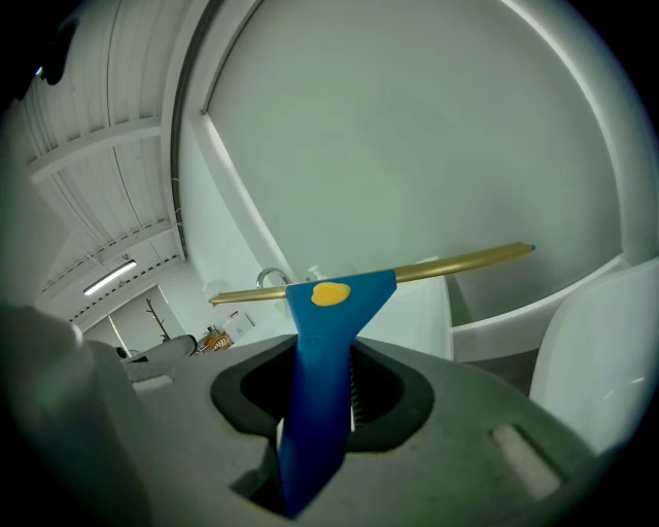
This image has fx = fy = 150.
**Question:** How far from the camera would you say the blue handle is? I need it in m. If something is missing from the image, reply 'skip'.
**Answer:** 0.088

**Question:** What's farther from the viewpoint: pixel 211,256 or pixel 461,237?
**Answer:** pixel 211,256

